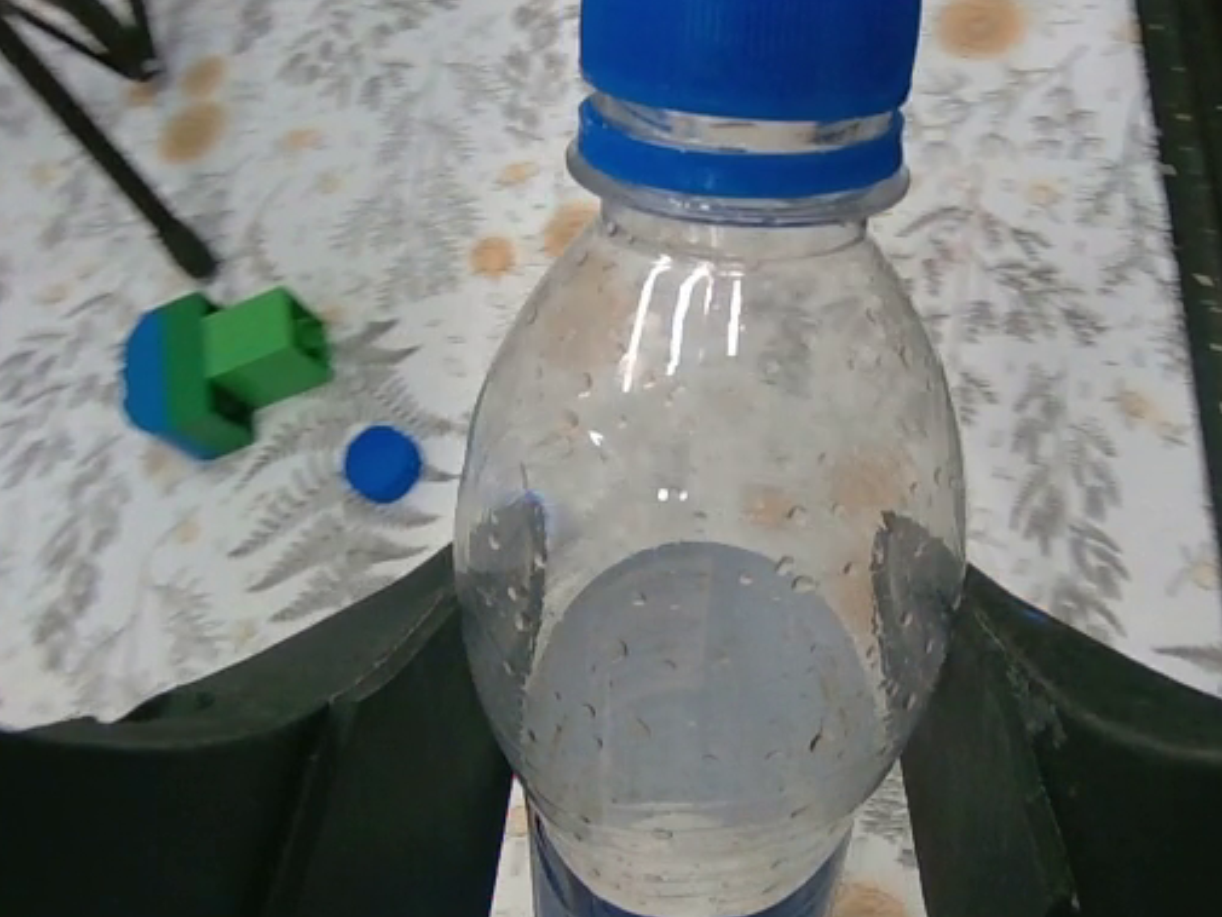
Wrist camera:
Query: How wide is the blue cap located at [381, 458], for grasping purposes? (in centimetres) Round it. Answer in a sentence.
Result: The blue cap located at [381, 458] measures 3 cm across.
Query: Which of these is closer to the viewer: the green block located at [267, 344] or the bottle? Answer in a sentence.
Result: The green block located at [267, 344] and the bottle differ in depth, and the closer of them is the bottle.
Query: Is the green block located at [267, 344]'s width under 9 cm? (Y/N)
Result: Y
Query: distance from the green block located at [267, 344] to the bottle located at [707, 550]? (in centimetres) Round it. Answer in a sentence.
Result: Taking depth into account, the green block located at [267, 344] and the bottle located at [707, 550] are 35 cm apart.
